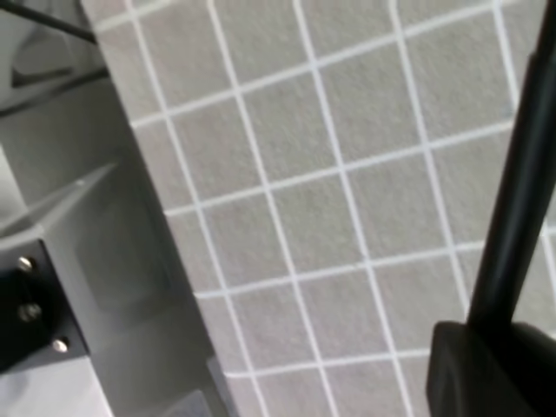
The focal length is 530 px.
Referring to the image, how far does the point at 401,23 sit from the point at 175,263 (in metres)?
0.372

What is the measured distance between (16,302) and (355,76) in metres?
0.217

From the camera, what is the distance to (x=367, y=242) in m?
0.246

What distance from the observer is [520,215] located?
89mm

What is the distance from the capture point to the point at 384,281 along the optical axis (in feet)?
0.818

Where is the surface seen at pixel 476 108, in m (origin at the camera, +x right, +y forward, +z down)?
(0.083, 0.213, -0.046)

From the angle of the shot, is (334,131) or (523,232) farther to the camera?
(334,131)

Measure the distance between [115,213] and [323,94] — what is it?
0.262m

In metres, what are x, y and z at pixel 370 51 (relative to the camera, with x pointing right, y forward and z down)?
(0.042, 0.219, -0.071)

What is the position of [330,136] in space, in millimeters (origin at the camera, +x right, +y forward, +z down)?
(27, 235, -39)

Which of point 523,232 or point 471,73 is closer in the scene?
point 523,232

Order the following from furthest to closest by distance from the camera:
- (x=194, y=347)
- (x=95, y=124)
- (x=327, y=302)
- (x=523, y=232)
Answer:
1. (x=194, y=347)
2. (x=95, y=124)
3. (x=327, y=302)
4. (x=523, y=232)

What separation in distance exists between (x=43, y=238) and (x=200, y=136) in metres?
0.117

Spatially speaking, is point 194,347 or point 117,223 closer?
point 117,223

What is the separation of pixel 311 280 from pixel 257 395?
80mm

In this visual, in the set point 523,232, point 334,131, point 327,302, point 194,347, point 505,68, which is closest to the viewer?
point 523,232

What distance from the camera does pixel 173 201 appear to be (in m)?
0.272

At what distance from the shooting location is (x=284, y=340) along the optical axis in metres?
0.277

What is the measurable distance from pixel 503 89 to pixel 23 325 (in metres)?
0.267

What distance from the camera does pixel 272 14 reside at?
0.226 meters

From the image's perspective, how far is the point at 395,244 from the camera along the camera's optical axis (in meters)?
0.242

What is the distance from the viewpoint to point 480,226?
227 millimetres

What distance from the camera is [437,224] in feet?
0.764
